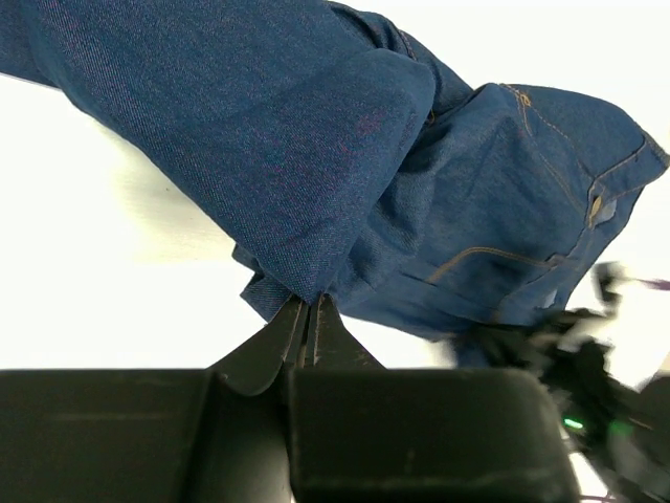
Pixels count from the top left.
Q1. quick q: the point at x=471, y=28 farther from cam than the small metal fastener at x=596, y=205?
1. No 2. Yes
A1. 1. No

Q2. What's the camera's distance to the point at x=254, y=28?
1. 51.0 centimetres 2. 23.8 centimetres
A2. 2. 23.8 centimetres

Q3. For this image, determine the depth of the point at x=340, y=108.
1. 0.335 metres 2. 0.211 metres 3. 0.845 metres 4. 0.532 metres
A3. 2. 0.211 metres

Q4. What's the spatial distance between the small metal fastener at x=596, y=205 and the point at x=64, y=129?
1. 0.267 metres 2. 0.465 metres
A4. 2. 0.465 metres

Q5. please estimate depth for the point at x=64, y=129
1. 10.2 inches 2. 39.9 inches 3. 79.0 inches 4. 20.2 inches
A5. 1. 10.2 inches

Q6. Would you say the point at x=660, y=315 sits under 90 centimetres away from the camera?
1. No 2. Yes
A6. 2. Yes

